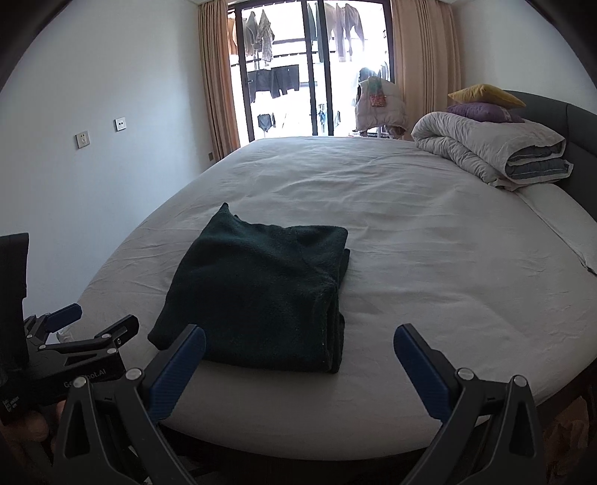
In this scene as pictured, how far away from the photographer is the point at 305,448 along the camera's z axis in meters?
0.17

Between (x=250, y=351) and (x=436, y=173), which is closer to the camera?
(x=250, y=351)

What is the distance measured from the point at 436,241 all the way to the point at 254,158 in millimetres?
885

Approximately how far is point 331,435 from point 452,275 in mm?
323

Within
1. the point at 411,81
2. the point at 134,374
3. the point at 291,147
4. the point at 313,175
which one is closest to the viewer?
the point at 134,374

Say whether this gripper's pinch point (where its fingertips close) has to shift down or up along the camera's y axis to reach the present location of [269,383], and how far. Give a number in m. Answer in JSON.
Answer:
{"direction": "down", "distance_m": 0.101}

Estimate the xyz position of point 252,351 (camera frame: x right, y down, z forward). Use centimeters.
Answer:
(-5.0, 10.2, 22.4)

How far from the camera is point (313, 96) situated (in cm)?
214.5

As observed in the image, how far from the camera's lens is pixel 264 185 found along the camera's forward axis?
702 mm

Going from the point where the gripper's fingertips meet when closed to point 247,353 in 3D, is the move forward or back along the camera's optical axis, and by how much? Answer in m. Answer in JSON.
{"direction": "forward", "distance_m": 0.095}

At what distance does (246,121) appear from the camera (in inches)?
90.68

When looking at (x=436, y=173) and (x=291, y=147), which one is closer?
(x=436, y=173)

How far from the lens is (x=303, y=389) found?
0.21 m

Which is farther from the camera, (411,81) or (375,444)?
(411,81)

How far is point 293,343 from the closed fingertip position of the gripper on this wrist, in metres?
0.11

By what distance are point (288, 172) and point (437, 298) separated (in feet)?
2.18

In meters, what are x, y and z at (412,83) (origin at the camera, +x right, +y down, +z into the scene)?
(1.209, -1.855, 1.701)

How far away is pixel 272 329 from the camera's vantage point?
24.0 cm

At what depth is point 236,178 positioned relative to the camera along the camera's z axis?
776 mm

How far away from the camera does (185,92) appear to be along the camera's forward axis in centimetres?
145.5

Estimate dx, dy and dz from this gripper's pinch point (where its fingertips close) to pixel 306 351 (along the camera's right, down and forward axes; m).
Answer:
(0.006, 0.057, 0.083)

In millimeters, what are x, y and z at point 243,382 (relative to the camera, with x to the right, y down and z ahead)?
(-62, 139, 220)

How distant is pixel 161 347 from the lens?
234 mm

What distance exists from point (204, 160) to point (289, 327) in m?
2.28

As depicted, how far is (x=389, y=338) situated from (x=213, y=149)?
2.53 meters

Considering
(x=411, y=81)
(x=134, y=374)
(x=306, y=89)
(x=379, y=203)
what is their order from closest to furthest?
(x=134, y=374), (x=379, y=203), (x=411, y=81), (x=306, y=89)

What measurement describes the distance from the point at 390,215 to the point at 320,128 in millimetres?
2368
